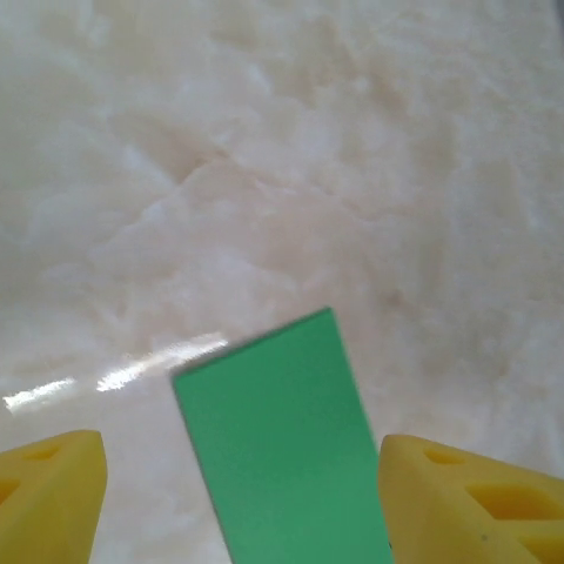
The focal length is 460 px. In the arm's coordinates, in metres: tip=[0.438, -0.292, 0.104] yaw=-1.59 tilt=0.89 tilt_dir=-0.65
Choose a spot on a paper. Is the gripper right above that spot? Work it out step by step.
Paper: pixel (276, 445)
Going straight down, the gripper lands at: (98, 426)
Error right in the picture ≈ 0.079 m
Error up in the picture ≈ -0.011 m
Picture right, in the arm's axes = (cos(yaw), sin(yaw)) = (cos(-1.59), sin(-1.59)) = (-0.019, -1.000)
Picture up, in the arm's axes = (-sin(yaw), cos(yaw)) = (1.000, -0.019)
Move = error right × picture right + error up × picture up = 0.079 × (-0.019, -1.000) + (-0.011) × (1.000, -0.019) = (-0.013, -0.079) m
New position = tip + move = (0.438, -0.292) + (-0.013, -0.079) = (0.425, -0.371) m
Length of the move = √((-0.013)² + (-0.079)²) = 0.080 m
Lined up (within 0.02 m)? 0.080 ≥ 0.02, so no
